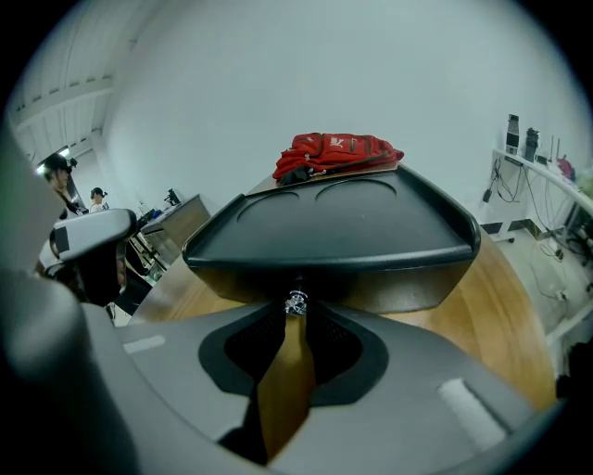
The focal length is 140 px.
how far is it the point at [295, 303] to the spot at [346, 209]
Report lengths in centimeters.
About 8.9 cm.
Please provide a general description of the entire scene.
A fisheye camera looks over a grey gripper toward a wooden table in a white-walled room, where a large black object with raised sides holds a folded red item. People wearing dark caps and some furniture are visible on the left. A white table with bottles and hanging cables stands on the right.
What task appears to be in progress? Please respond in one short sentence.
The gripper appears to be approaching a large black object on the table, although the exact task is unclear.
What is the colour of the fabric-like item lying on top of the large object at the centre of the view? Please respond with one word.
Red
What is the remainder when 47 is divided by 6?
The remainder is five.
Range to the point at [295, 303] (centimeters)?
About 10.0 cm.
